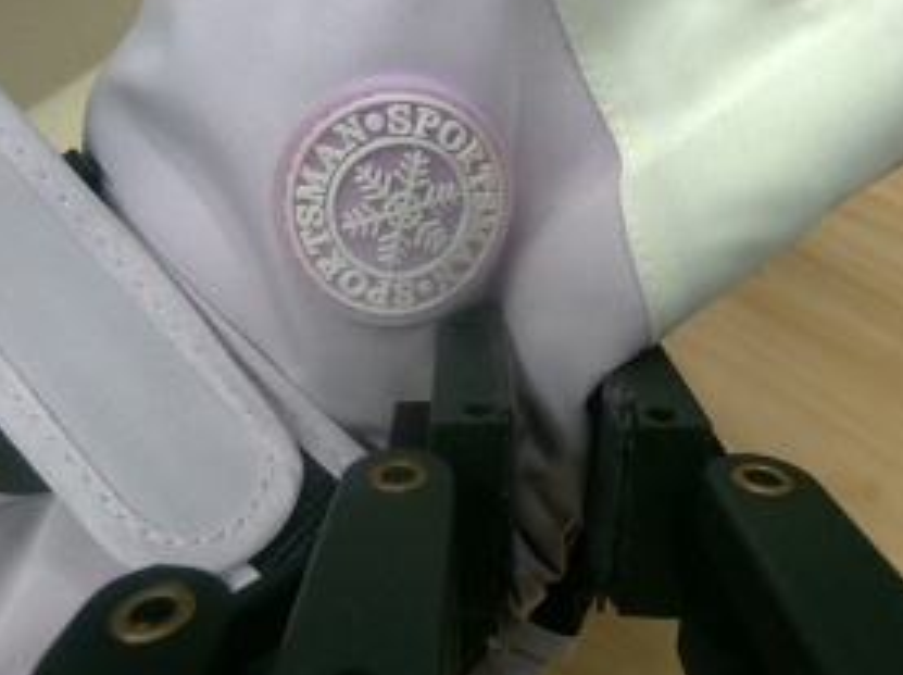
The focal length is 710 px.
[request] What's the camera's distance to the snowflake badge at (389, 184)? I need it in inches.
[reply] Around 3.2 in.
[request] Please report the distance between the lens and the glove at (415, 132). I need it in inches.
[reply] Around 3.1 in.
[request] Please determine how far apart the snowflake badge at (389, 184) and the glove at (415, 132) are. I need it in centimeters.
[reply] Around 0.7 cm.
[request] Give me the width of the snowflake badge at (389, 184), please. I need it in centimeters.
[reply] Around 2.7 cm.
